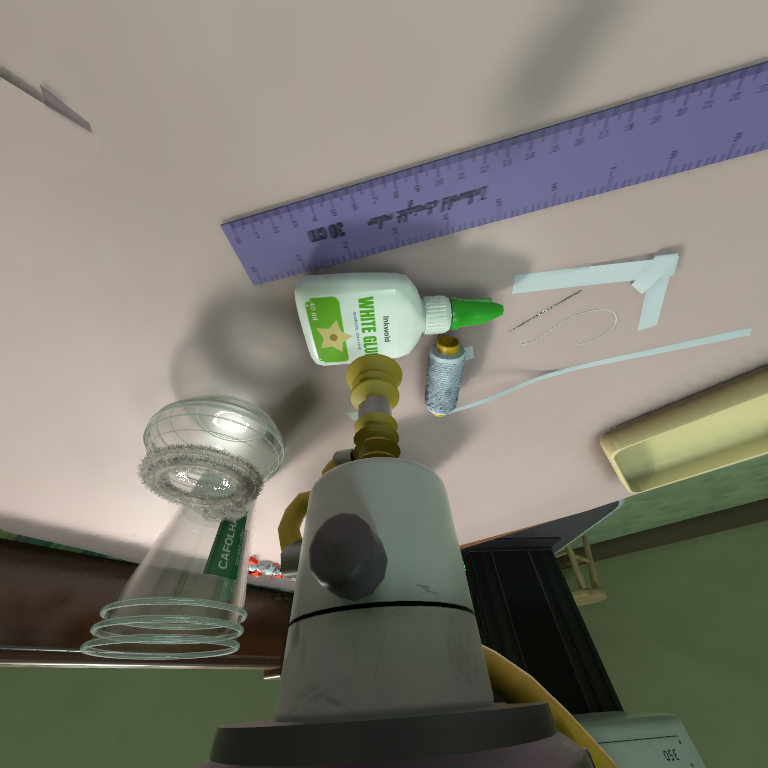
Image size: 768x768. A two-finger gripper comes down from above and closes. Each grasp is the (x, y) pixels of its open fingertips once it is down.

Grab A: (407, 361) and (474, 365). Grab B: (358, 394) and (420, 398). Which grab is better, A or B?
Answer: A

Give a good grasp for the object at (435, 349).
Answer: [[410, 371], [473, 367]]

